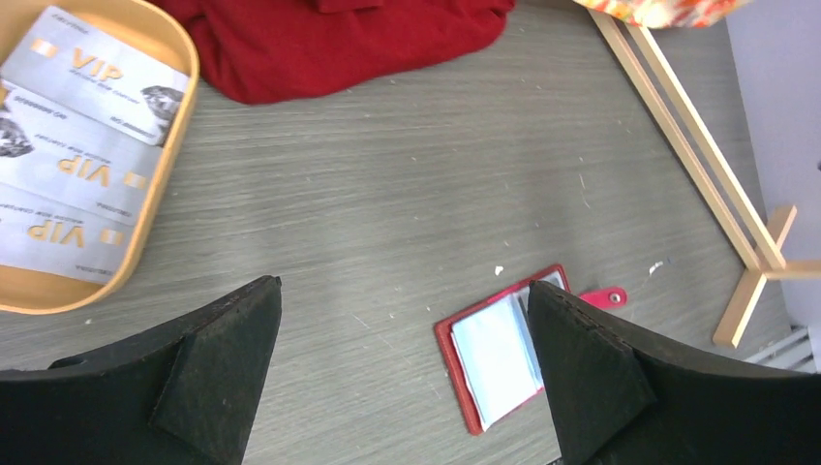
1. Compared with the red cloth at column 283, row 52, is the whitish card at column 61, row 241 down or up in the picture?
down
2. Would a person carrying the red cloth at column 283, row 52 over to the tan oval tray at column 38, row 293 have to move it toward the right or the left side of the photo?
left
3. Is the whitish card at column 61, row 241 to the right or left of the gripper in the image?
left
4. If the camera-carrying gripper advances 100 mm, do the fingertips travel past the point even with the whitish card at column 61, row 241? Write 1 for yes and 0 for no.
1
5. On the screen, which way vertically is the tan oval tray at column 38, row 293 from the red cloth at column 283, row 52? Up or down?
down
